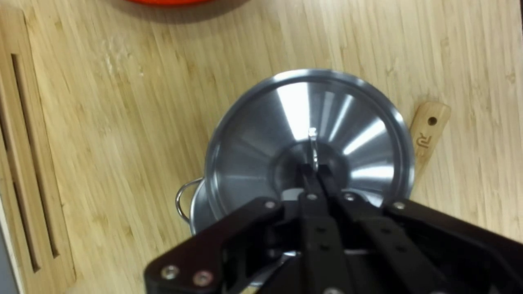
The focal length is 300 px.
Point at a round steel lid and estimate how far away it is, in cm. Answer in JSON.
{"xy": [305, 100], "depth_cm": 16.6}
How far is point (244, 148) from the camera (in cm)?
17.4
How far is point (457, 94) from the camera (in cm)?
26.3
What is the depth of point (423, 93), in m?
0.27
